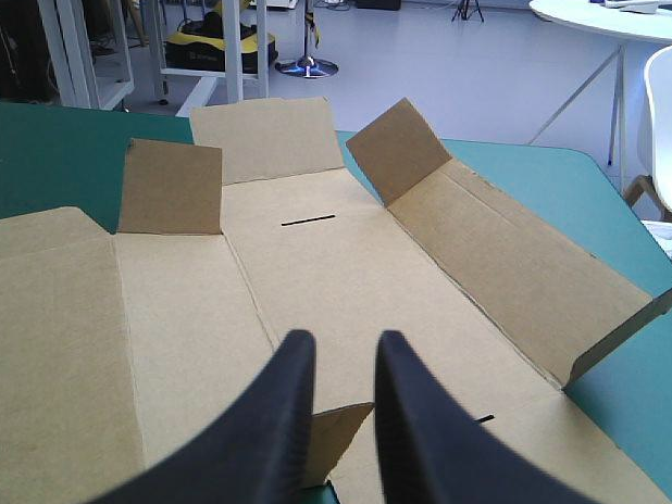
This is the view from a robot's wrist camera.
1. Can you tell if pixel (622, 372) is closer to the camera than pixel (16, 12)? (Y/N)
Y
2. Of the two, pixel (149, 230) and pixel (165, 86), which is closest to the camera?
pixel (149, 230)
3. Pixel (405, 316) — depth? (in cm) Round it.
approximately 45cm
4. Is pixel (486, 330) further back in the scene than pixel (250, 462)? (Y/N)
Y
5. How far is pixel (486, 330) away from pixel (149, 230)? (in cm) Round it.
approximately 31cm
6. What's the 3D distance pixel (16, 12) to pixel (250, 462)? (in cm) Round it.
approximately 158cm
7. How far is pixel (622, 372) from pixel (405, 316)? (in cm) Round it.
approximately 17cm
